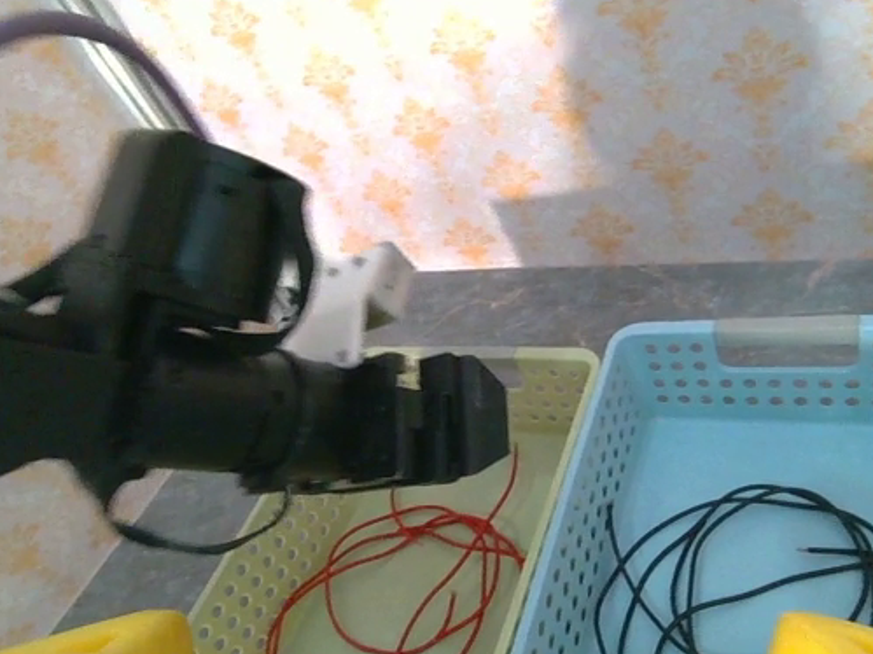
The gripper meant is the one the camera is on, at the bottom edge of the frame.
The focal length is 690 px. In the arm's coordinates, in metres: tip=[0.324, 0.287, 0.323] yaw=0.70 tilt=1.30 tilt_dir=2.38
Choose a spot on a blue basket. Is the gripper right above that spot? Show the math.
Blue basket: at (788, 345)
Going straight down, the gripper lands: below the picture
Error right in the picture ≈ 0.108 m
Error up in the picture ≈ 0.270 m
Picture right, in the arm's axes = (cos(yaw), sin(yaw)) = (cos(0.70), sin(0.70)) = (0.765, 0.644)
Picture up, in the arm's axes = (-sin(yaw), cos(yaw)) = (-0.644, 0.765)
Move = error right × picture right + error up × picture up = 0.108 × (0.765, 0.644) + 0.270 × (-0.644, 0.765) = (-0.091, 0.276) m
Target = tip + move = (0.324, 0.287) + (-0.091, 0.276) = (0.233, 0.563) m
Length of the move = √((-0.091)² + 0.276²) = 0.291 m
Lined up (within 0.02 m)? 0.291 ≥ 0.02, so no
